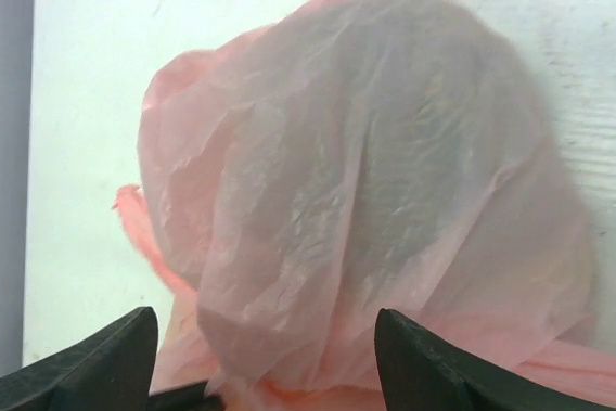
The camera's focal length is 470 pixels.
Teleop check — nudging the hand 10 centimeters forward, would it still be short of the pink bag located at (384, 75)? Reply YES or NO.
NO

do i go right to grab the pink bag located at (384, 75)? Reply YES or NO.
YES

